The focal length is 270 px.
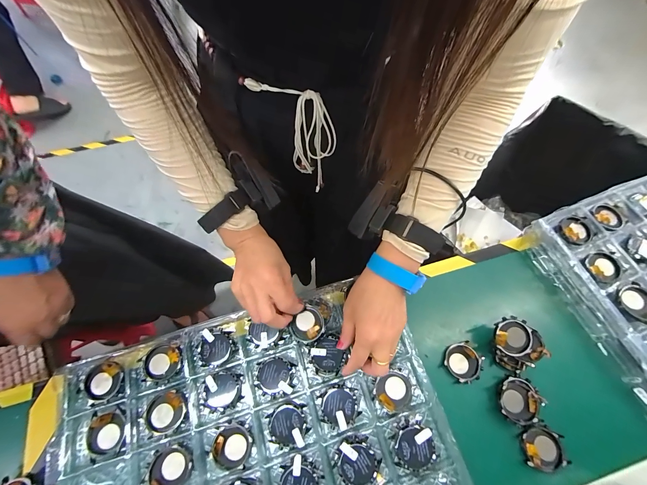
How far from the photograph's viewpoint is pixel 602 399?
1.157 ft

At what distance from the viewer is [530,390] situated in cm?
34.2

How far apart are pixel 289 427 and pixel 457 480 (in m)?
0.196

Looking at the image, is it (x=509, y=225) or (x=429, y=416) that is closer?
(x=429, y=416)

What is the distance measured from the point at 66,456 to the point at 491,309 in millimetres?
610

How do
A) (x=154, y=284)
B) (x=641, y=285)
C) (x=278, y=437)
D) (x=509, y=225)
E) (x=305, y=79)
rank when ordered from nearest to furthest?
(x=305, y=79)
(x=278, y=437)
(x=641, y=285)
(x=154, y=284)
(x=509, y=225)

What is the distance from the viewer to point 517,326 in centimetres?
35.6

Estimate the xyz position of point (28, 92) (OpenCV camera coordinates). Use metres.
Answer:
(-1.651, -0.839, 1.521)

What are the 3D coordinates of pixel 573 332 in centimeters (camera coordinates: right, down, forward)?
(35.6, 12.8, 38.7)

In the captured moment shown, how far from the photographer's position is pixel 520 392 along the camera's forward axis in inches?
13.46

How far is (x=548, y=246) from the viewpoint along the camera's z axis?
0.410 metres

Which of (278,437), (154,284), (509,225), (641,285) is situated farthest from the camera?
(509,225)

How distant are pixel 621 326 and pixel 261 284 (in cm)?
46.0

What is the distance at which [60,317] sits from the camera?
0.362 m

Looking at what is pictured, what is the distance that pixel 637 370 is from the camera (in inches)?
13.40

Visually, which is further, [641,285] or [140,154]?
[140,154]

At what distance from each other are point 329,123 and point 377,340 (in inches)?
10.19

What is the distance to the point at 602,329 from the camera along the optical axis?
0.364 m

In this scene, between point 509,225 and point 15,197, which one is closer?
point 15,197

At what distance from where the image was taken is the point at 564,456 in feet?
1.054

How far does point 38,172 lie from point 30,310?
16.6cm

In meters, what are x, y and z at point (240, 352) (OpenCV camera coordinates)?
(-0.111, 0.147, 0.362)

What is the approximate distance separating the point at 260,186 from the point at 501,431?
0.434 m
